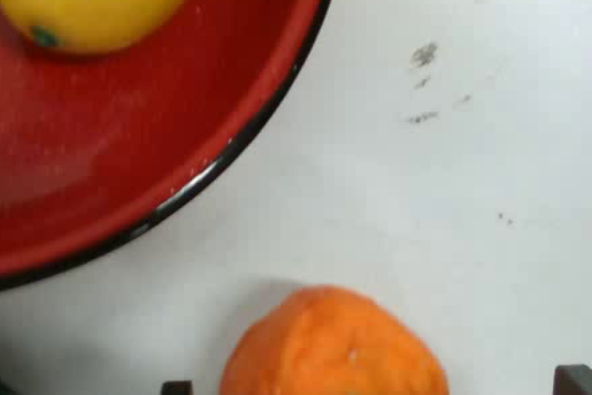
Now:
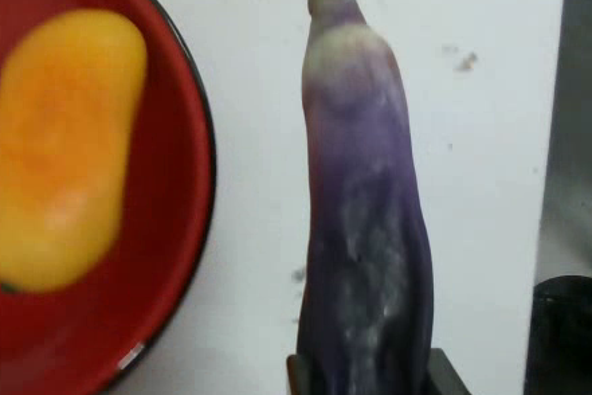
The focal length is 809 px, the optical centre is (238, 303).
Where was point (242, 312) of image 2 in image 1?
[340, 104]
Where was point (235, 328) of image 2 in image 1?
[330, 125]
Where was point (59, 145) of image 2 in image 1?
out of view
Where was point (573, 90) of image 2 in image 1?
out of view
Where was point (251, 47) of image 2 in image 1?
out of view
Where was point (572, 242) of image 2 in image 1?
out of view
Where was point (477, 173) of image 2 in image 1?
out of view
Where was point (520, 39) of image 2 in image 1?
out of view
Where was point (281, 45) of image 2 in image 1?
out of view
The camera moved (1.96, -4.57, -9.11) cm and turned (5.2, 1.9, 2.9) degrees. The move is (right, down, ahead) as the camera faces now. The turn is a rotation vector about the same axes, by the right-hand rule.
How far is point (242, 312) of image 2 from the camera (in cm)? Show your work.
Same point in image 1: (340, 104)
Lens distortion: small
Corrected for the turn = (340, 104) rotated by (-5.2, -1.9, -2.9) degrees = (303, 177)
Disparity in y = 177 - 312 = -135 px
Pixels from centre = 177 - 303 = -126 px
Depth = (focal length * move down - pixels from centre * move ahead) / disparity = (809 * (-4.57) - (-126) * (-9.11)) / (-135) = (-3697.13 - 1147.86) / (-135) = -4844.99 / (-135) = 35.9 cm
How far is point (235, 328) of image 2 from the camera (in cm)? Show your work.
Same point in image 1: (330, 125)
Lens distortion: small
Corrected for the turn = (330, 125) rotated by (-5.2, -1.9, -2.9) degrees = (295, 197)
Disparity in y = 197 - 328 = -131 px
Pixels from centre = 197 - 303 = -106 px
Depth = (focal length * move down - pixels from centre * move ahead) / disparity = (809 * (-4.57) - (-106) * (-9.11)) / (-131) = (-3697.13 - 965.66) / (-131) = -4662.79 / (-131) = 35.6 cm
